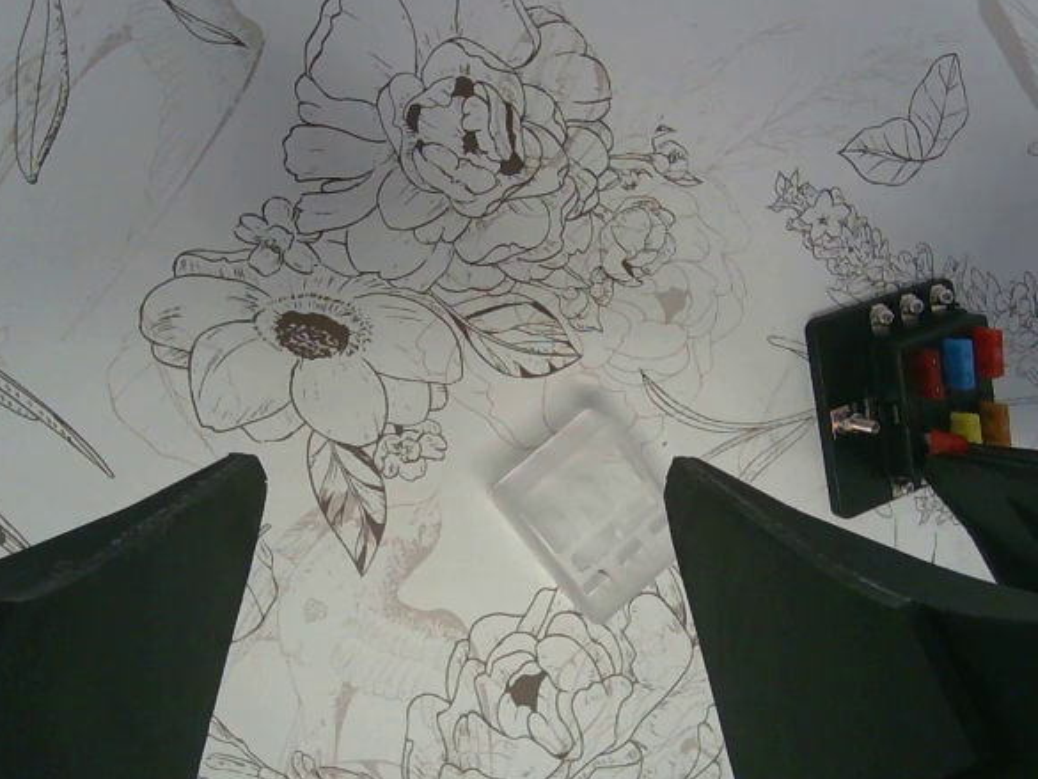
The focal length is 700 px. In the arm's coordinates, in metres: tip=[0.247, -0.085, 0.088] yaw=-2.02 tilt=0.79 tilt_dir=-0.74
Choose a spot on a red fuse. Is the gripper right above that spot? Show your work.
Red fuse: pixel (989, 339)
Going straight down, the gripper lands at: (382, 408)
Gap right in the picture ≈ 0.229 m
Gap up in the picture ≈ 0.019 m
Picture right, in the arm's axes = (cos(yaw), sin(yaw)) = (cos(-2.02), sin(-2.02)) = (-0.434, -0.901)
Picture up, in the arm's axes = (-sin(yaw), cos(yaw)) = (0.901, -0.434)
Move = gap right · picture right + gap up · picture up = 0.229 · (-0.434, -0.901) + 0.019 · (0.901, -0.434) = (-0.082, -0.215) m
Goal = tip + move = (0.247, -0.085) + (-0.082, -0.215) = (0.165, -0.300) m
Length of the move = √((-0.082)² + (-0.215)²) = 0.230 m
Lined up (within 0.02 m)? 0.230 ≥ 0.02, so no
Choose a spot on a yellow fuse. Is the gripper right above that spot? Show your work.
Yellow fuse: pixel (964, 423)
Going straight down, the gripper lands at: (382, 408)
Gap right in the picture ≈ 0.220 m
Gap up in the picture ≈ -0.013 m
Picture right, in the arm's axes = (cos(yaw), sin(yaw)) = (cos(-2.02), sin(-2.02)) = (-0.434, -0.901)
Picture up, in the arm's axes = (-sin(yaw), cos(yaw)) = (0.901, -0.434)
Move = gap right · picture right + gap up · picture up = 0.220 · (-0.434, -0.901) + (-0.013) · (0.901, -0.434) = (-0.107, -0.193) m
Goal = tip + move = (0.247, -0.085) + (-0.107, -0.193) = (0.140, -0.278) m
Length of the move = √((-0.107)² + (-0.193)²) = 0.221 m
Lined up (within 0.02 m)? 0.221 ≥ 0.02, so no
